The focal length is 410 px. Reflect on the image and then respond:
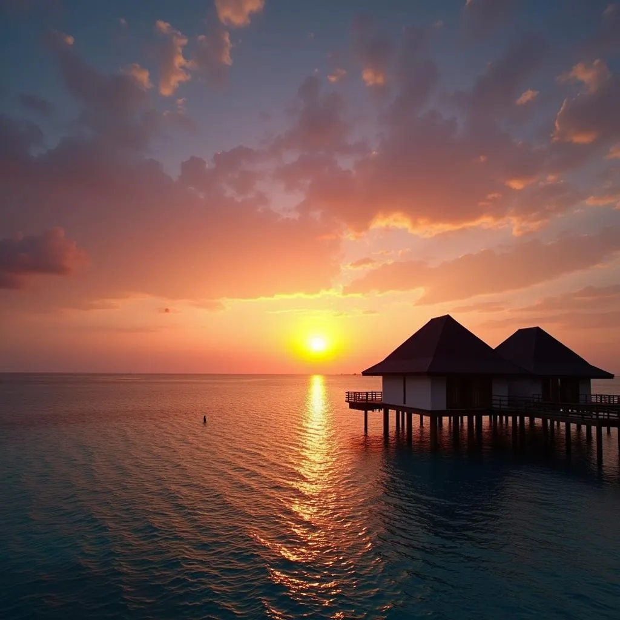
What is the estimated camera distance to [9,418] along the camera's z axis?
2323 inches

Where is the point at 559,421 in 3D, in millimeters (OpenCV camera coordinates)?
(18299, 8140, 30078)

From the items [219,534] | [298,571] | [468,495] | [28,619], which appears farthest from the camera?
[468,495]

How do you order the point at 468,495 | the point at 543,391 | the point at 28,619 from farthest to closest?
the point at 543,391
the point at 468,495
the point at 28,619

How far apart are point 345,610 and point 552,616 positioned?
595 cm

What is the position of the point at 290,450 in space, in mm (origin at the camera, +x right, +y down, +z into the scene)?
(-1748, 12846, 37625)

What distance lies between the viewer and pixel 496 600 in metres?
12.6

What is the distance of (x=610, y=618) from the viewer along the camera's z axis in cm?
1170

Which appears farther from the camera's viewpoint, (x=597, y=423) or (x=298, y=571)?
(x=597, y=423)

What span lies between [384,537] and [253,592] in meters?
6.37

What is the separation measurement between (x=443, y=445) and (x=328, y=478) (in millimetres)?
15168

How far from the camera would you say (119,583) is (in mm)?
13891

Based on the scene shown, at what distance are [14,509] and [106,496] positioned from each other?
14.1 feet

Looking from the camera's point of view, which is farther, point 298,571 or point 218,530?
point 218,530

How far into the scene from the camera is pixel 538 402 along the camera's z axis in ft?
109

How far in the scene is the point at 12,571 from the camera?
48.5 ft

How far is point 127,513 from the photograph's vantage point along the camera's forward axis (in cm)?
2059

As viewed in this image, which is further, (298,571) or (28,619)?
(298,571)

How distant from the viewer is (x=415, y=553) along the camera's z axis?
15844mm

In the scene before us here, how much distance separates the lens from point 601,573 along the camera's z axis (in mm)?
14109

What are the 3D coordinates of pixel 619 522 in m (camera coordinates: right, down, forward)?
(14.03, 9.64, 18.59)

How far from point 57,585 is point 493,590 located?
1438 cm

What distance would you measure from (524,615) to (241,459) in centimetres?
2458
